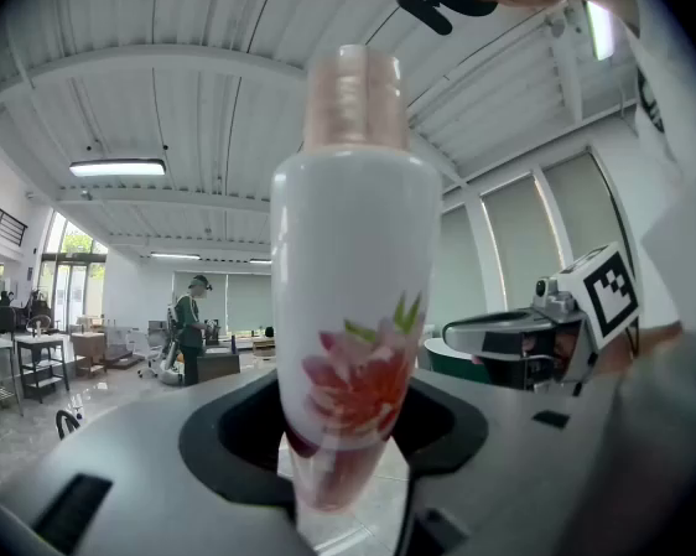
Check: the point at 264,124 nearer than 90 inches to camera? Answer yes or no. yes
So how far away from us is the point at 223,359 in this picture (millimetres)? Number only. 1839
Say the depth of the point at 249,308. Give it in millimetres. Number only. 5947
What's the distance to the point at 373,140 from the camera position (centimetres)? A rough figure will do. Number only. 6
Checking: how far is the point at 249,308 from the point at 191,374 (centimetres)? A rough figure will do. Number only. 423
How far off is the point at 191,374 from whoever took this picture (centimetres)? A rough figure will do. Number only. 192
